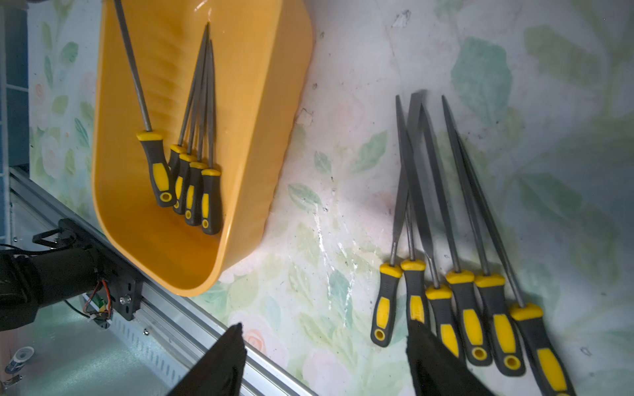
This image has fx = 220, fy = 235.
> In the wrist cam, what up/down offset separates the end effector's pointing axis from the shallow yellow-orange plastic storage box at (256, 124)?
6.7 centimetres up
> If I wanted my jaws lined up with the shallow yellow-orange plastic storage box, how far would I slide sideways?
3.9 centimetres left
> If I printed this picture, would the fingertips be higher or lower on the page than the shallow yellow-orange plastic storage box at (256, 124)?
lower
